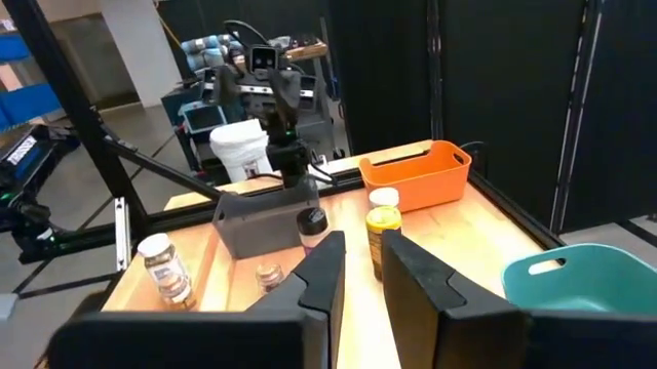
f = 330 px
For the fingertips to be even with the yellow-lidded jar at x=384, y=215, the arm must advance 32 centimeters.
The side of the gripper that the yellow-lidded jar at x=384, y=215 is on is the right.
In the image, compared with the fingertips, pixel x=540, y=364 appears lower.
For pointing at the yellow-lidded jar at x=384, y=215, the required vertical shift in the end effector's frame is down.
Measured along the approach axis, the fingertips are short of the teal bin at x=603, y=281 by 22 centimeters.
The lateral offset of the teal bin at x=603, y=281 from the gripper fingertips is 31 centimeters to the right.
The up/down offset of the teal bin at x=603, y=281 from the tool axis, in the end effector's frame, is 18 centimeters down.
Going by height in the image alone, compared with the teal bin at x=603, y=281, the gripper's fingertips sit higher.
